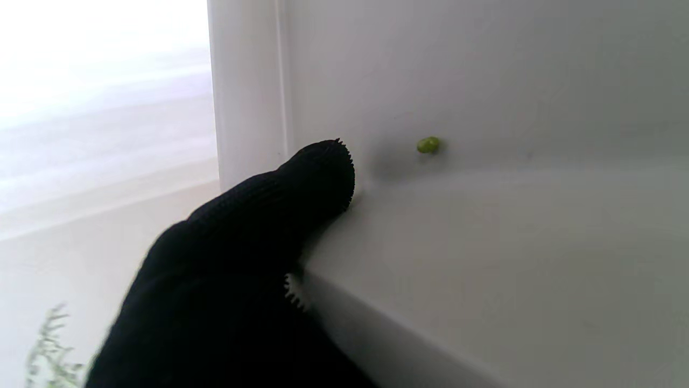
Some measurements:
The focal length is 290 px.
### Say the depth of the spot at (156,226). I need it in millimetres.
214 millimetres.

### From this vantage point, how far off is the spot at (18,206) in millimetres?
182 millimetres.

### If I'm looking through this camera, how far away is the spot at (111,314) in millimetres?
198 millimetres.

### What's the z-distance of the spot at (78,130) from the camera in millimetres?
198 millimetres.

### Estimate how far from the lens the spot at (89,279) is. I need it in millimetres.
195 millimetres.

### Find the distance between the spot at (171,147) and the camera. I need it in millimetres.
222 millimetres.

